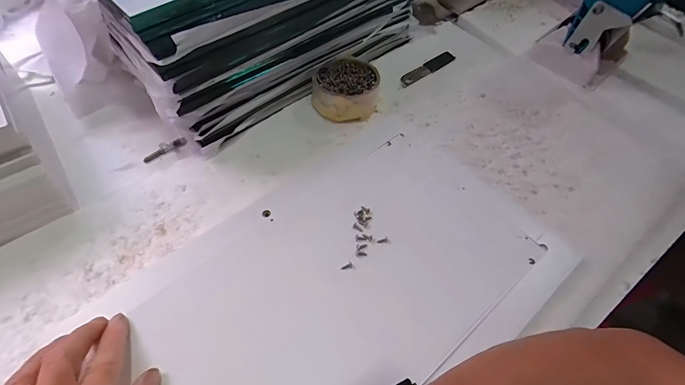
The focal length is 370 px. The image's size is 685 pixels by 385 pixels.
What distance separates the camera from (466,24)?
0.63 metres

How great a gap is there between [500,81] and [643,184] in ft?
0.72

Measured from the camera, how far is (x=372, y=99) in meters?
0.47

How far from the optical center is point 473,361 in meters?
0.24

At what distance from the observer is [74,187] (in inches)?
16.82

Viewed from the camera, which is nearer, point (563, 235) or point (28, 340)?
point (28, 340)

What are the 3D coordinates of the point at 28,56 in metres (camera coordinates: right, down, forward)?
(-0.446, -0.193, 0.530)

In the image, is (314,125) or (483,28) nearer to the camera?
(314,125)

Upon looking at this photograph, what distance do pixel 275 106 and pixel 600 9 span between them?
420mm

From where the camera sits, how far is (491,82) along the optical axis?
533 mm

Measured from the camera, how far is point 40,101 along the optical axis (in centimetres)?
50.6

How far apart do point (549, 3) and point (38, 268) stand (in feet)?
2.71

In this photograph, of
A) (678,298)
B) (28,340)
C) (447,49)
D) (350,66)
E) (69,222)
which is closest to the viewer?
(28,340)

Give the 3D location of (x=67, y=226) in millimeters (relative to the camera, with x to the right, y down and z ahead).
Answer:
(-283, 35, 383)

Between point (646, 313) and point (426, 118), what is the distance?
1.23 meters

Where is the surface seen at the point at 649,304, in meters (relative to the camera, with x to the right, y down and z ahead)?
(0.965, 0.352, 1.173)

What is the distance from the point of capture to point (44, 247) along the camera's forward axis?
36.7cm

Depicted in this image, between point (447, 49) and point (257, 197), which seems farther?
point (447, 49)

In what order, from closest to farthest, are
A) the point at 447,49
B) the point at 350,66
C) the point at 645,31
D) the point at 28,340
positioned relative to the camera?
1. the point at 28,340
2. the point at 350,66
3. the point at 447,49
4. the point at 645,31

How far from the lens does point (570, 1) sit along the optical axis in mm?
633

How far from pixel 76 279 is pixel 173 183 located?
12.7 cm

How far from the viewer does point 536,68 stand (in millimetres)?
566

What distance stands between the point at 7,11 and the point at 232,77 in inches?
18.24
